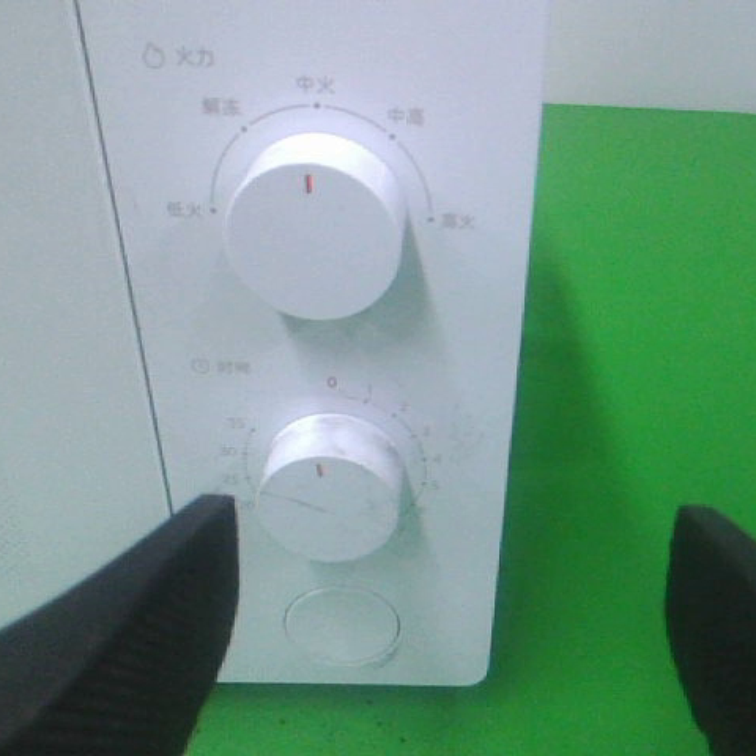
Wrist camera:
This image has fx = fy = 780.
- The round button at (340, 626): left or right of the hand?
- left
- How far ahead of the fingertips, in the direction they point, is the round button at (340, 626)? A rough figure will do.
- ~4 inches
